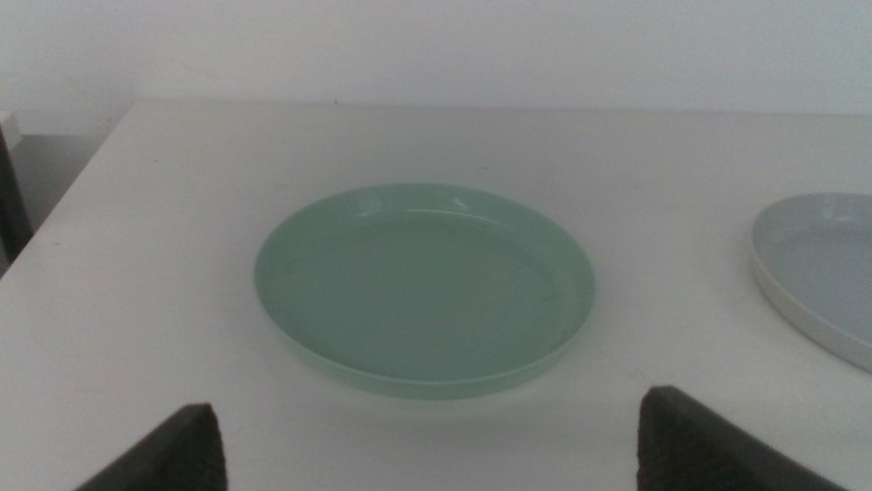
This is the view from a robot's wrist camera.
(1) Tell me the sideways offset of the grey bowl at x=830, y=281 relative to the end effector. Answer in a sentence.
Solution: To be in line with the grey bowl at x=830, y=281, the fingertips should slide 23.6cm right.
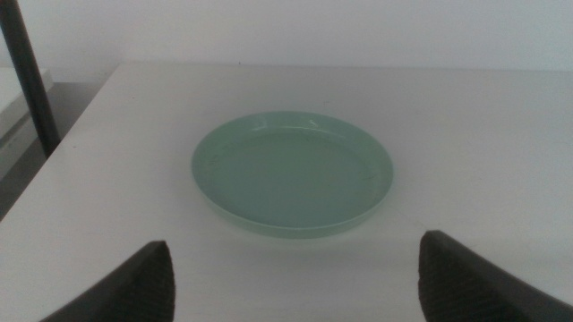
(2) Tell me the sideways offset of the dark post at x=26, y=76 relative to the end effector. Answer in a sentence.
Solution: To be in line with the dark post at x=26, y=76, the fingertips should slide 23.6cm left.
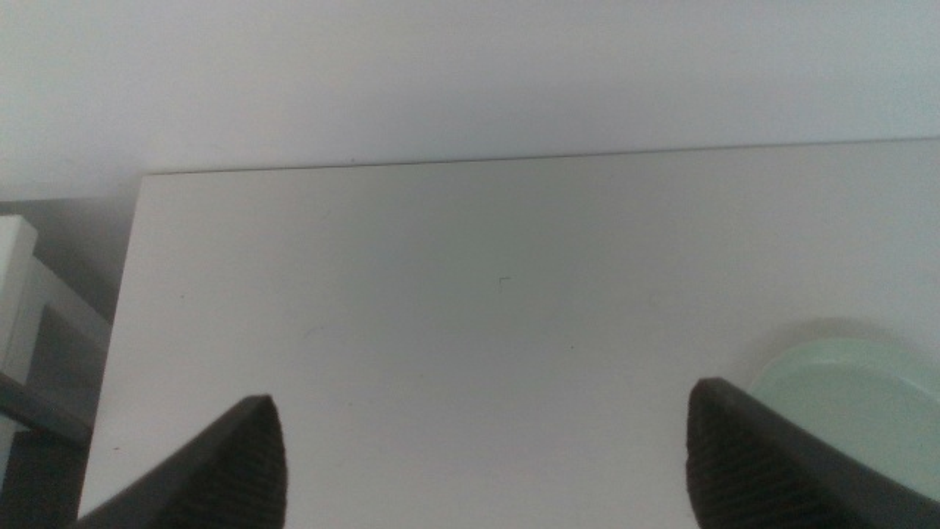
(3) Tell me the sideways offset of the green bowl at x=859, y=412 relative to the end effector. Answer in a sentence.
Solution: To be in line with the green bowl at x=859, y=412, the fingertips should slide 26.4cm right.
